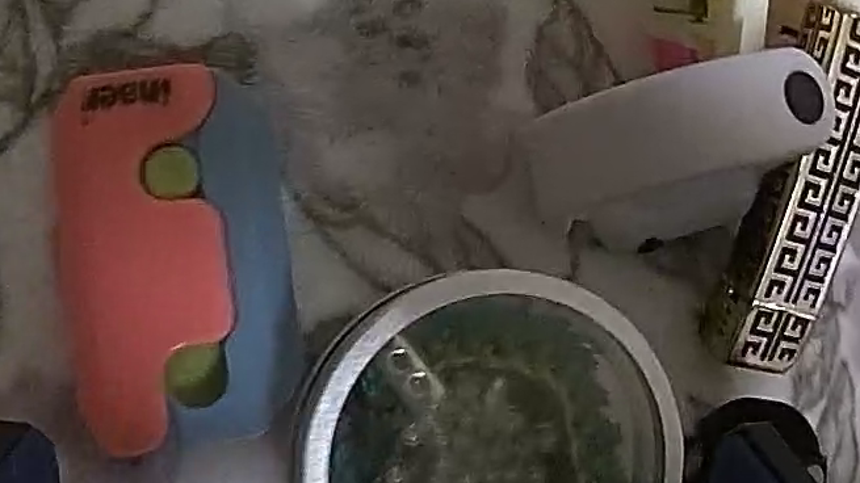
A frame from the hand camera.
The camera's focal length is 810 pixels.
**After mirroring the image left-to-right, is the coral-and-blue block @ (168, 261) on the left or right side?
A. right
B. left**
A.

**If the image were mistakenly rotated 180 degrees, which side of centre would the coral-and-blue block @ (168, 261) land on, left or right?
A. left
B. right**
B.

